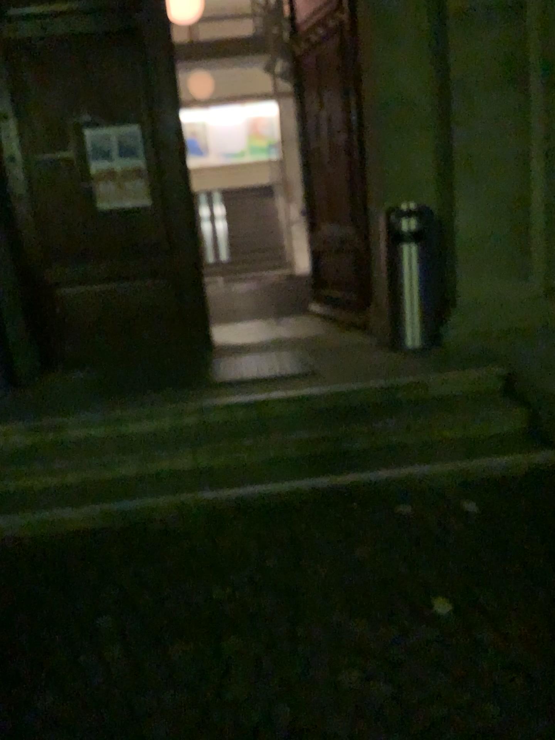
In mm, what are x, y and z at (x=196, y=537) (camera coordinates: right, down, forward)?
(-395, 871, 3109)

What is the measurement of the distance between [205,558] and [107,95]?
3.73 meters

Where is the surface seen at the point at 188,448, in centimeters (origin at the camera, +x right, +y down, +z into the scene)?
(-52, 51, 369)

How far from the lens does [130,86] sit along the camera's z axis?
4.90 m

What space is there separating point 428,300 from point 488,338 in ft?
1.69

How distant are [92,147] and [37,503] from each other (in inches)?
115

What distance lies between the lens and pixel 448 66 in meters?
4.48

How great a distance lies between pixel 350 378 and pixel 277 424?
68cm

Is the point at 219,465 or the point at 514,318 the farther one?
the point at 514,318

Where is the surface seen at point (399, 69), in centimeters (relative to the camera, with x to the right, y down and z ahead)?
(90, -215, 461)

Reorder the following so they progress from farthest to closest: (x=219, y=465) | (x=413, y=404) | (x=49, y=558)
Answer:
(x=413, y=404)
(x=219, y=465)
(x=49, y=558)

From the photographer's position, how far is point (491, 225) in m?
4.58

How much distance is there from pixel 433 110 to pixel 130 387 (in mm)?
3040

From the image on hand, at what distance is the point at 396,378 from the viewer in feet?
13.8

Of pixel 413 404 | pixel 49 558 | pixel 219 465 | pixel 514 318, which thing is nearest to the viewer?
pixel 49 558

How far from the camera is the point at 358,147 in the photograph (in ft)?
16.2

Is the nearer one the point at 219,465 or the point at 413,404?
the point at 219,465

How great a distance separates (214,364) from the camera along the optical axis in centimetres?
475

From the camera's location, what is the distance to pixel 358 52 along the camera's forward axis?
15.3 feet

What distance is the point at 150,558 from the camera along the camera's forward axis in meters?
2.97

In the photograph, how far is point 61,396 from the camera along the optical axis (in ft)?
14.4

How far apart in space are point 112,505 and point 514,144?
3653 mm

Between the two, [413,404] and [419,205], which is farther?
[419,205]
